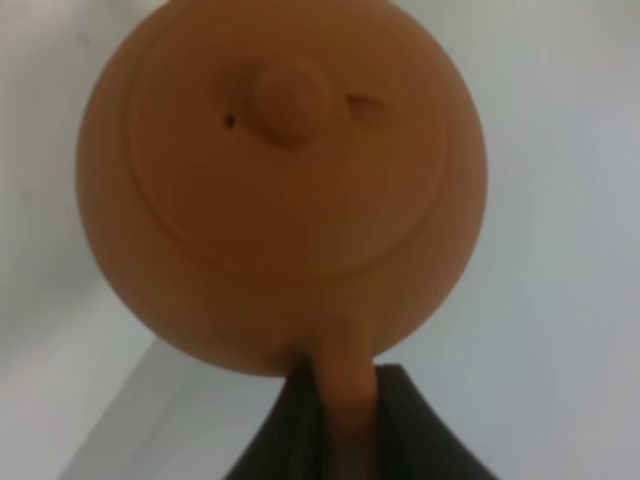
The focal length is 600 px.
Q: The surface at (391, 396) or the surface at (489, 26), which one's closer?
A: surface at (391, 396)
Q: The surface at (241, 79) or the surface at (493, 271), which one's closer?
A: surface at (241, 79)
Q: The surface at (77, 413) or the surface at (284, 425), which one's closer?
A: surface at (284, 425)
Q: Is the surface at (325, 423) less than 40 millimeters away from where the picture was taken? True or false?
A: false
